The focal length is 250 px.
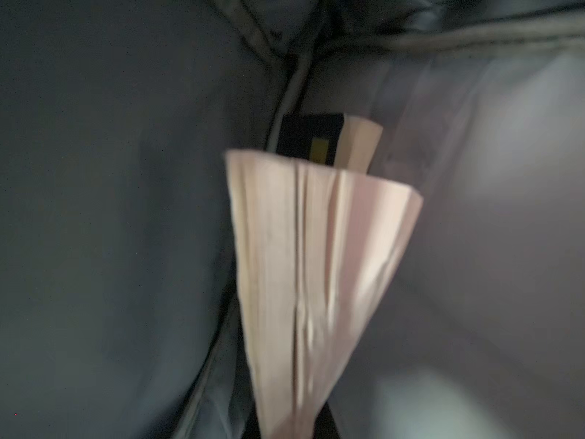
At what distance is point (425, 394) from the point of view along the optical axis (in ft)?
0.380

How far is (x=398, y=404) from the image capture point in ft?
0.263

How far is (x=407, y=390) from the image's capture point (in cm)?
7.6

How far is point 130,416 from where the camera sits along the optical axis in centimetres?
15.9

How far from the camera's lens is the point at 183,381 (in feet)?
0.265

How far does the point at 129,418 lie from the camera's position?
15.8 cm

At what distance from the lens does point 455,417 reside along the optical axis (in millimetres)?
106
